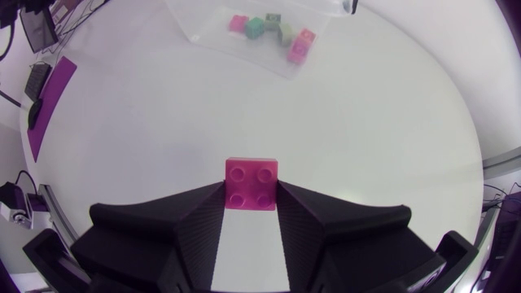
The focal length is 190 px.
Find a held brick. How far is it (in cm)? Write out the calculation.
Pixel: (251, 183)
Edge pixels: (249, 210), (251, 157)
Size in pixels = √((251 - 249)² + (210 - 157)²) = 53 px
Physical size ≈ 3.0 cm
Distance = focal length × physical size / size in pixels = 190 × 3.0 / 53 = 10.8 cm
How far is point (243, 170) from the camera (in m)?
0.102
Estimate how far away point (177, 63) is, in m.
0.307
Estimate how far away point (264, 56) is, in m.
0.304
